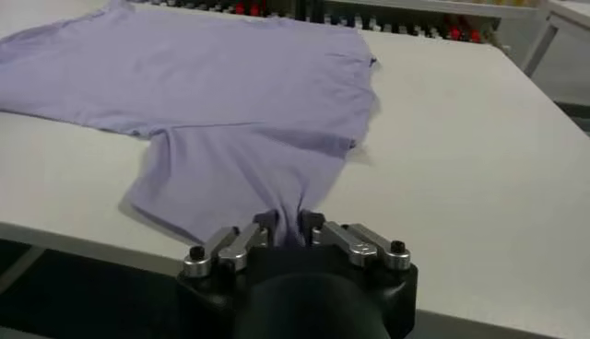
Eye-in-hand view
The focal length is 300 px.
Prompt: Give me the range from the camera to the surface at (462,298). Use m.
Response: approx. 0.223 m

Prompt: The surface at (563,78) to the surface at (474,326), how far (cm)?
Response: approx. 251.4 cm

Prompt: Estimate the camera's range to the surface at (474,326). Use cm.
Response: approx. 21.3 cm

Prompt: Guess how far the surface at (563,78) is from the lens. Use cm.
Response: approx. 198.3 cm

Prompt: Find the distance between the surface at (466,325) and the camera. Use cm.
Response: approx. 21.4 cm

